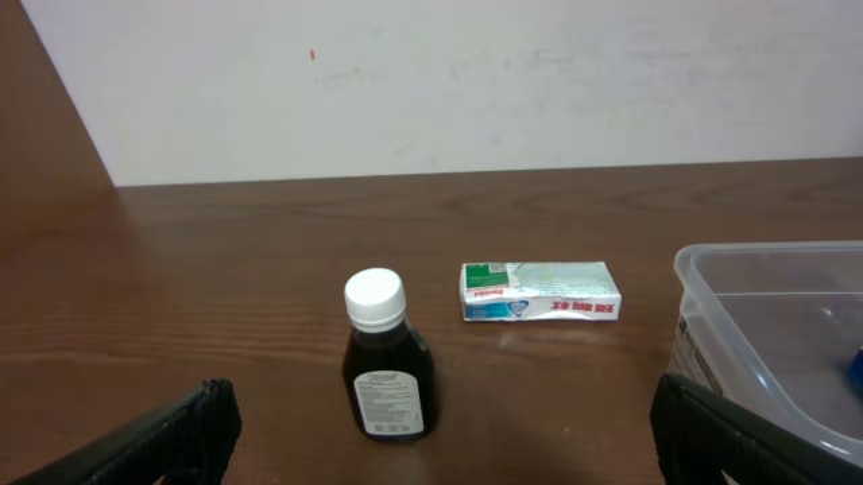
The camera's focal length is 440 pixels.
the bottle z distance from camera (centimetres)	23.3
the box near (514, 291) breadth (centimetres)	4.6
dist the bottle near (387, 368) to the box near (514, 291) (centimetres)	13.6
